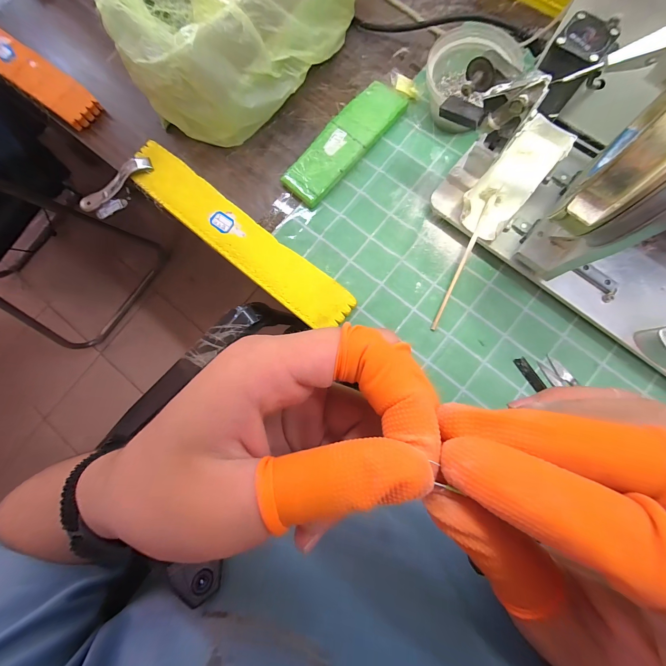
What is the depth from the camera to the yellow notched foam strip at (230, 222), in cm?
34.7
